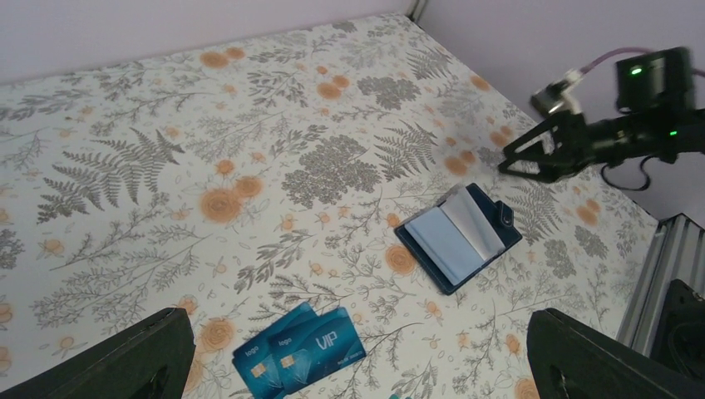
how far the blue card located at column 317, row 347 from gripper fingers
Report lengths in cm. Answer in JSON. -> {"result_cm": 27.7}
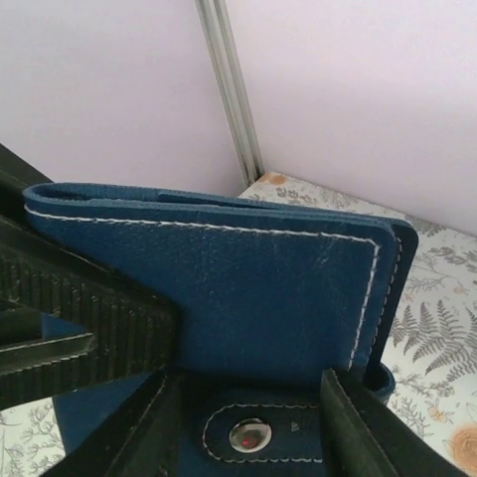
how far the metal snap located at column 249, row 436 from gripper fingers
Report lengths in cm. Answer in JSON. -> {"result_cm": 0.9}
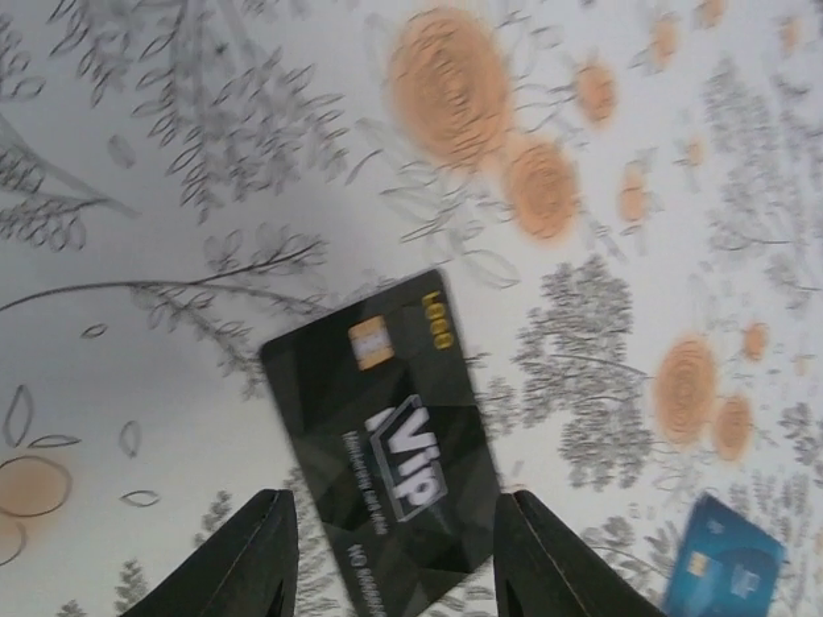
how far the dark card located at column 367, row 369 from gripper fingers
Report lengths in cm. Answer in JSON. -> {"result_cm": 4.9}
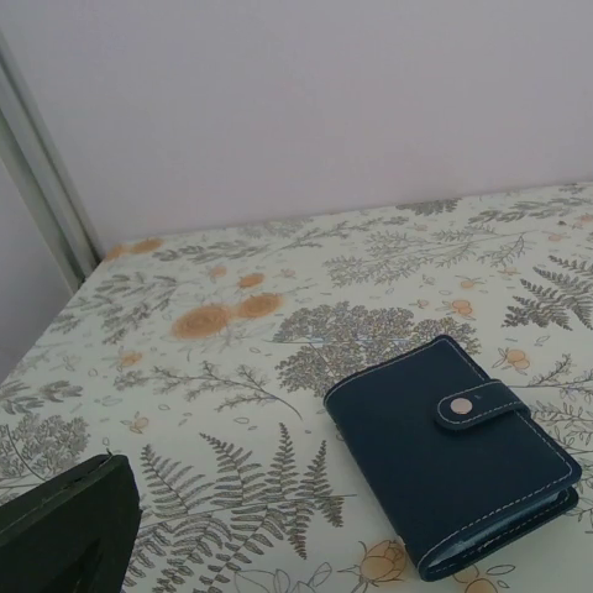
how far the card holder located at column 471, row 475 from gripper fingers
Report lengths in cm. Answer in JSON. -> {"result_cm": 13.2}
